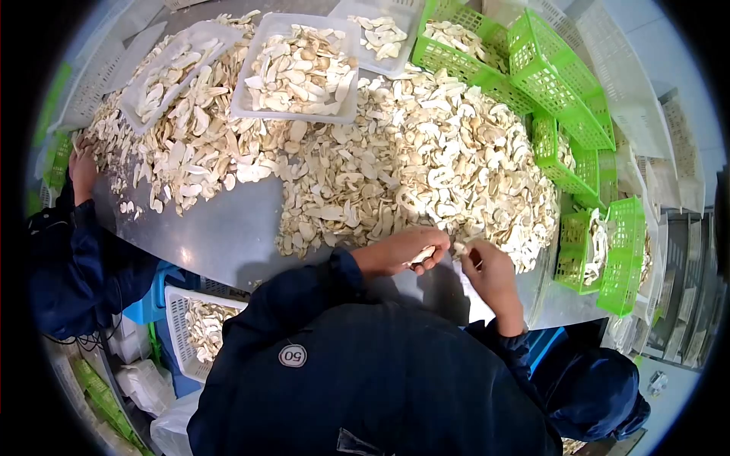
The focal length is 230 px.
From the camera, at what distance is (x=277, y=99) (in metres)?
0.293

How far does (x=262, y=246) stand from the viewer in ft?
1.191

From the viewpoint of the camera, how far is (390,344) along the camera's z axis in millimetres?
219

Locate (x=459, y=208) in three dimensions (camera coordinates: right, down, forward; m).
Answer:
(0.153, -0.032, 0.418)

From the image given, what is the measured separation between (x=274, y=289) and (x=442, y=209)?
31.2cm

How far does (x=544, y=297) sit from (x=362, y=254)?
0.517 meters

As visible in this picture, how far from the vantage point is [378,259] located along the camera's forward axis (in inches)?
12.89

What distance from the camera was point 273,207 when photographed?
1.198ft

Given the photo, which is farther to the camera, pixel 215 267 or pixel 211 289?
pixel 211 289

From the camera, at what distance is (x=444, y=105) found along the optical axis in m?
0.409

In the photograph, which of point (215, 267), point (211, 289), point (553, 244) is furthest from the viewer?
point (211, 289)

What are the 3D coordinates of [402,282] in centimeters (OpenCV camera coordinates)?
(4.4, 10.3, 40.8)

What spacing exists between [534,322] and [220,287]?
123.1cm

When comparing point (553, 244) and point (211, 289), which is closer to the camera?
point (553, 244)

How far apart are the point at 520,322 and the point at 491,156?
0.307 meters

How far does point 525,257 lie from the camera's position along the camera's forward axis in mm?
465

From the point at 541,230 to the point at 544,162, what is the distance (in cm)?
16.0

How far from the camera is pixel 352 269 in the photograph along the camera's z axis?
0.318 m

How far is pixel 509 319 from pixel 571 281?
324 millimetres

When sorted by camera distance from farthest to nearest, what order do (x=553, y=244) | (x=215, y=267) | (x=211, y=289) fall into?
(x=211, y=289)
(x=553, y=244)
(x=215, y=267)

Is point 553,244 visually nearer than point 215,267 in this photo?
No

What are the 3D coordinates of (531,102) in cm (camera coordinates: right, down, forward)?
(35.5, -28.3, 39.3)

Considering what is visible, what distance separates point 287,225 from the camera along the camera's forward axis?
0.370 metres
